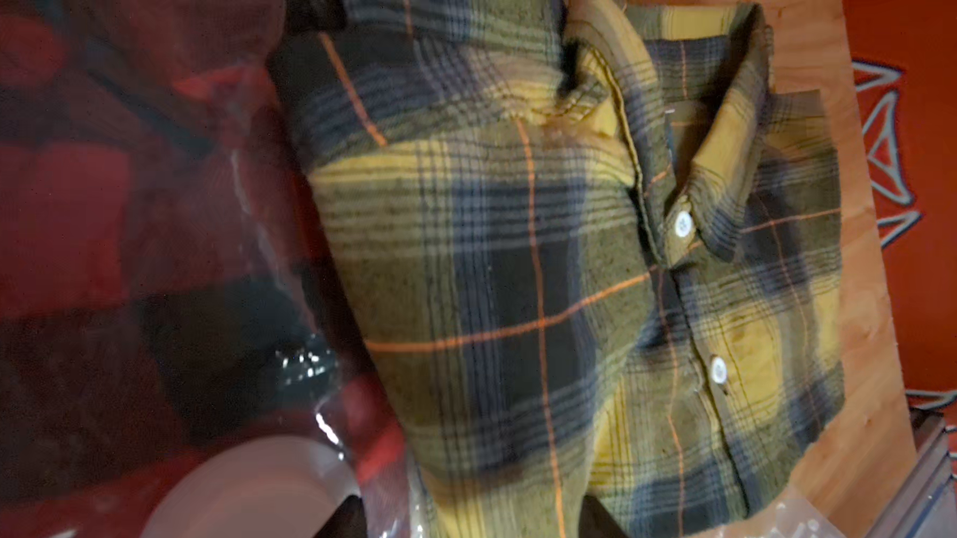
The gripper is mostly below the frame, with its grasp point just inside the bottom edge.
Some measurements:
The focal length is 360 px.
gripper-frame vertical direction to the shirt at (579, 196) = up
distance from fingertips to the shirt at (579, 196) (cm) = 9.9
